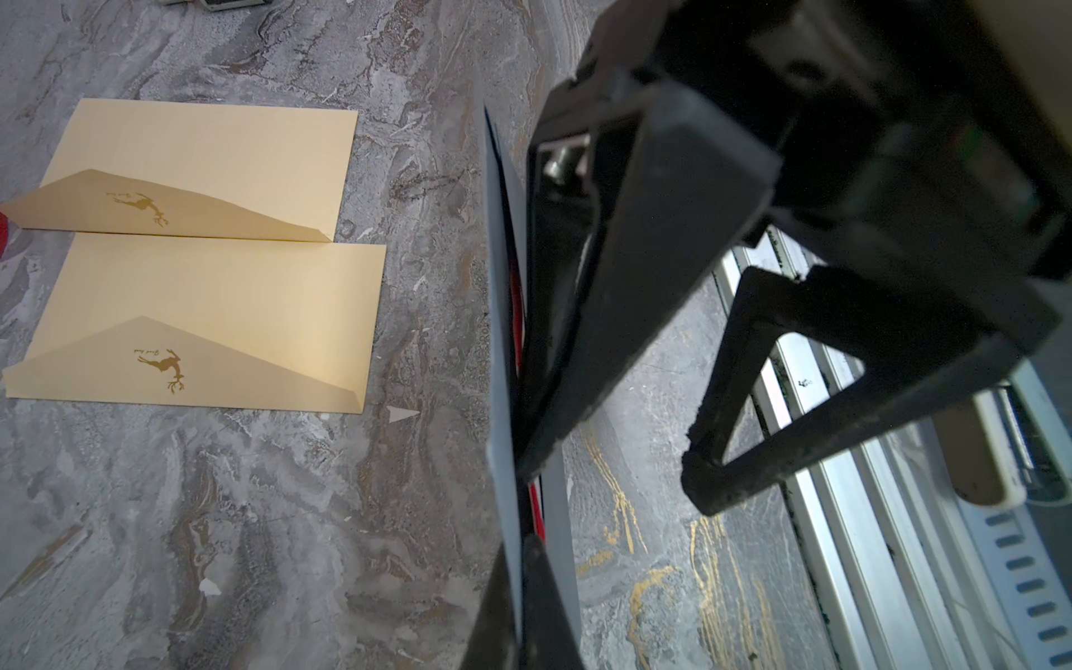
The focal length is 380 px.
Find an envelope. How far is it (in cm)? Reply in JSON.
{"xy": [199, 322], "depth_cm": 24.5}
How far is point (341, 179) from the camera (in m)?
0.276
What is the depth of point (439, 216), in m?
0.269
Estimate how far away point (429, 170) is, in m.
0.279
